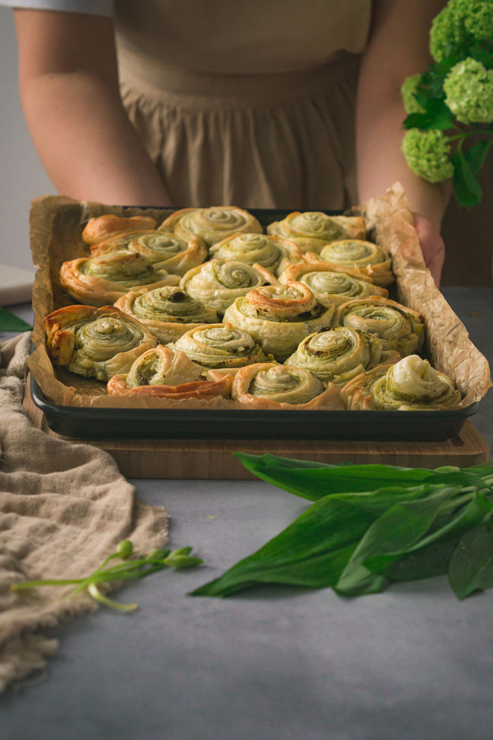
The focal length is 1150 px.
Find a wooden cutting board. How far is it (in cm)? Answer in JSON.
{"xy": [301, 450], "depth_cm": 79.7}
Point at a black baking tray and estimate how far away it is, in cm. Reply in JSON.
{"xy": [248, 417], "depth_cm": 78.9}
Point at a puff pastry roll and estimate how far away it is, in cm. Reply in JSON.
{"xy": [168, 378], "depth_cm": 85.2}
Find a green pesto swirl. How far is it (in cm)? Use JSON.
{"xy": [337, 354], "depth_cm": 90.0}
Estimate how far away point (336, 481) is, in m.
0.714
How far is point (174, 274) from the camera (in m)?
1.094
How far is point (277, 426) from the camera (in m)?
0.794
